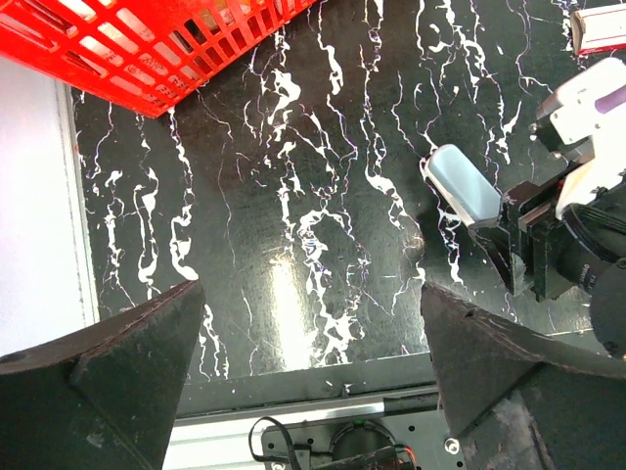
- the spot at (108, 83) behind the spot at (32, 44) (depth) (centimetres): 7.3
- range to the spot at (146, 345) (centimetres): 9.9
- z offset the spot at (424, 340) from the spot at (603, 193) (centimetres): 16.2
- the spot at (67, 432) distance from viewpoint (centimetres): 6.8
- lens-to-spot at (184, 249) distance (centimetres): 40.2
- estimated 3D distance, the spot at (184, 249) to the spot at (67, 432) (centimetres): 34.7
